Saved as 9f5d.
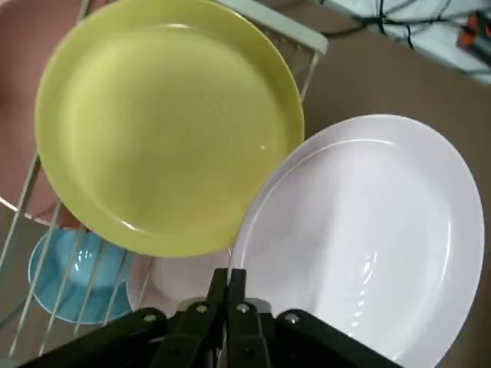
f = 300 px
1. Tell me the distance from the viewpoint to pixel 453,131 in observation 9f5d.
49.2 centimeters
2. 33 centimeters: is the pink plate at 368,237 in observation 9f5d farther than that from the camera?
no
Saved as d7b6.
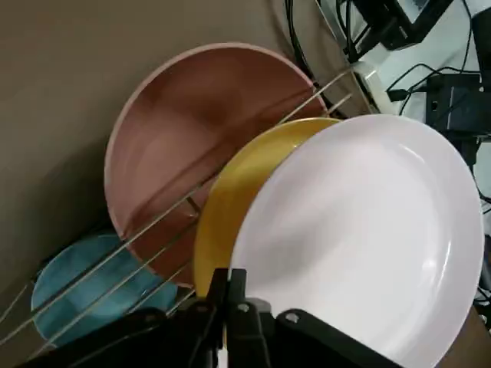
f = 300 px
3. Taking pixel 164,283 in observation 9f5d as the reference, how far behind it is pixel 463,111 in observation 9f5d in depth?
19.4 centimeters
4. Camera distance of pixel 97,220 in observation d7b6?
32.3 centimeters
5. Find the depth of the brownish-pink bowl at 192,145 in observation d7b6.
32.3 centimeters
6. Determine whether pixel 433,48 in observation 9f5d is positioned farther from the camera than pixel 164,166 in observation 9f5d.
yes
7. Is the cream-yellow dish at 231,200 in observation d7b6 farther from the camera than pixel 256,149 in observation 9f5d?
no
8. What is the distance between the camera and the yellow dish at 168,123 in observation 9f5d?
22.3 centimeters
